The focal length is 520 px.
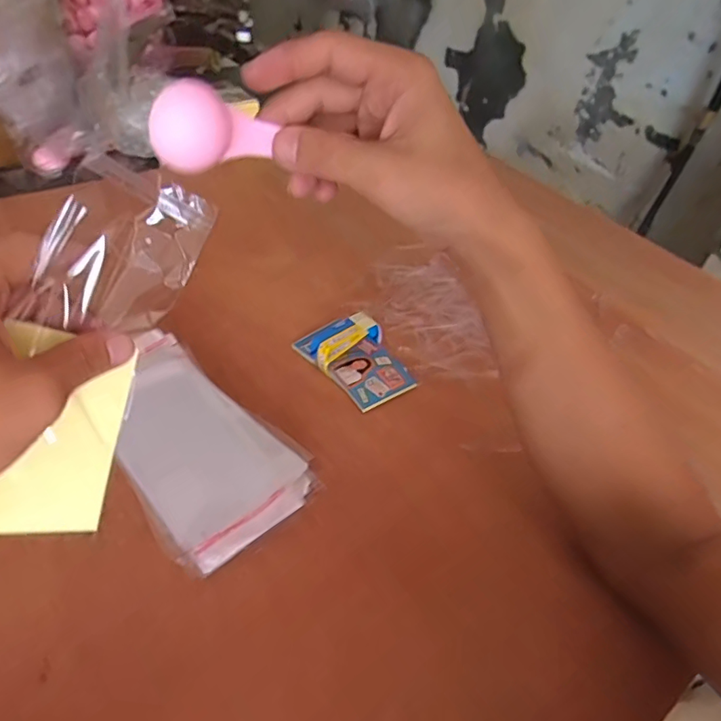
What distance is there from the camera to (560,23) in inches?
47.55

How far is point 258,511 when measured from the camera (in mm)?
331

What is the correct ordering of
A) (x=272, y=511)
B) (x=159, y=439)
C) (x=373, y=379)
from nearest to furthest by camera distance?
1. (x=272, y=511)
2. (x=159, y=439)
3. (x=373, y=379)

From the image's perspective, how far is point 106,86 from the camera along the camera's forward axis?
25.39 inches

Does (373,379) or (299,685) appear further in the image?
(373,379)

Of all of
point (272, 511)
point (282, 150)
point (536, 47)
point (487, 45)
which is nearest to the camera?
point (282, 150)

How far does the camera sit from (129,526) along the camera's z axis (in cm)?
34.6

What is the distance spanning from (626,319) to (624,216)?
29.32 inches

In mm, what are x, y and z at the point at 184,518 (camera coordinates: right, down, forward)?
(-113, 101, 330)

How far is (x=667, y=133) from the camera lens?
41.57 inches

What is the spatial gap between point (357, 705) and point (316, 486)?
14.2cm

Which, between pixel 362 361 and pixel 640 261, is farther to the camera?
pixel 640 261

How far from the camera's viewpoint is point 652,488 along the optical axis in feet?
0.94

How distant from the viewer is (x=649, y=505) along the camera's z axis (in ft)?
0.94

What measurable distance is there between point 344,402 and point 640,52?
3.583 ft

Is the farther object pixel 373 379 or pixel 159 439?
pixel 373 379

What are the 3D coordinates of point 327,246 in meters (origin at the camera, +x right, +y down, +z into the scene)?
(-0.039, -0.136, 0.615)

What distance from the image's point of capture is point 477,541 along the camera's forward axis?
0.36 meters

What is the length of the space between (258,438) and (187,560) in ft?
0.32

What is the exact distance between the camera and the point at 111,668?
287 mm

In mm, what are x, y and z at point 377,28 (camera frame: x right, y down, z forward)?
(58, -1170, 1816)

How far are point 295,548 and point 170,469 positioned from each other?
101mm

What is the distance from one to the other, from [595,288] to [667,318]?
8.8 centimetres
